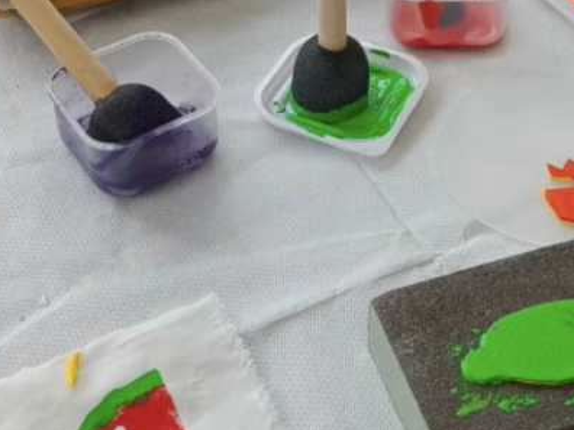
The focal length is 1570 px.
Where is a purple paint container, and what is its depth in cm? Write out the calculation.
Location: (155, 144)
Opposite edges: (78, 161), (206, 71)
Span in pixels = sqrt((206 - 78)**2 + (161 - 71)**2) = 156 px
Real span ~ 5.5 cm
Distance = focal length * real span / span in pixels = 1570 * 5.5 / 156 = 55.4 cm
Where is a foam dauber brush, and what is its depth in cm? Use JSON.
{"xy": [331, 44], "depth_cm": 56.5}
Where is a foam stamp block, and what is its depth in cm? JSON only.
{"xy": [538, 367], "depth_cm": 46.5}
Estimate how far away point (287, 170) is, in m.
0.568
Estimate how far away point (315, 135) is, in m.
0.575
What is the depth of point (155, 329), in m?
0.505
